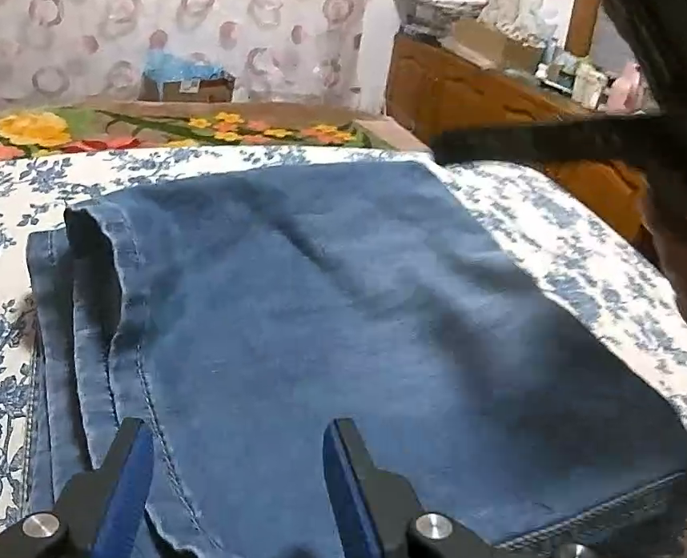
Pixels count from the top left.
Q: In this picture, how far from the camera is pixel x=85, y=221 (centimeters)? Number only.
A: 19.1
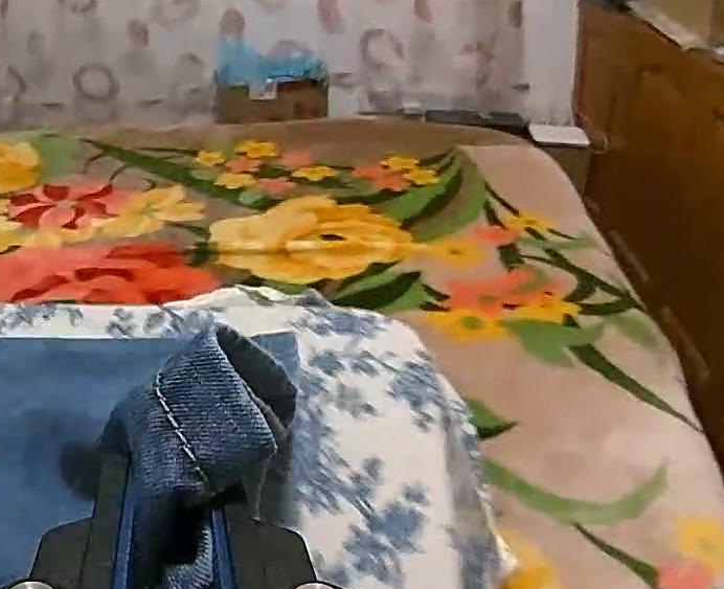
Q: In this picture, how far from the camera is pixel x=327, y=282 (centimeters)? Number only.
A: 89.4
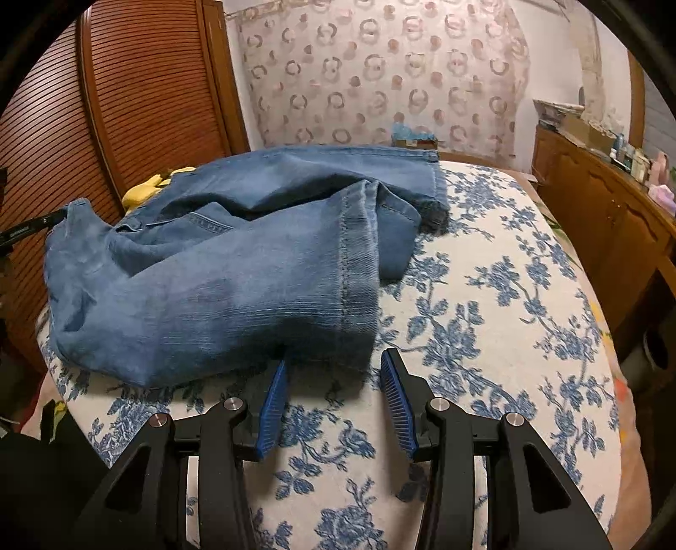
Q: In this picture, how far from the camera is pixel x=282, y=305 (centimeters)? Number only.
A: 10.4
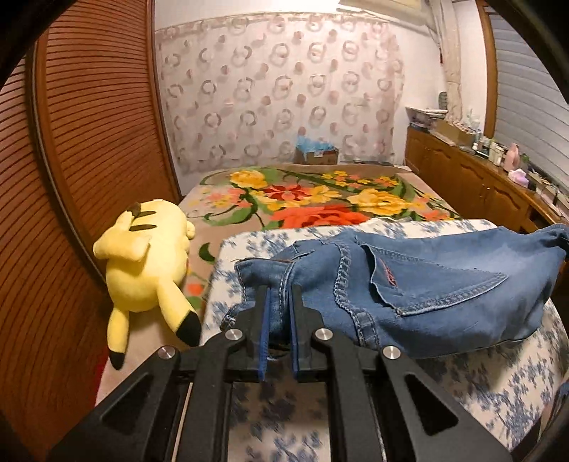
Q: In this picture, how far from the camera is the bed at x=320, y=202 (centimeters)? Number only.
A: 97.3
